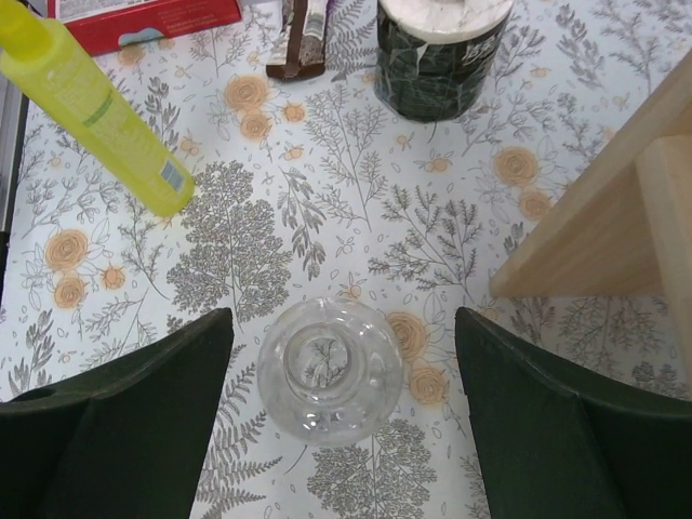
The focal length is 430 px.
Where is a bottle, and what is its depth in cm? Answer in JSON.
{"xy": [44, 60], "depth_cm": 22.5}
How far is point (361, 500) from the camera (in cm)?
29.6
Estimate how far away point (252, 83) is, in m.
0.421
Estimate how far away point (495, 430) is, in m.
0.108
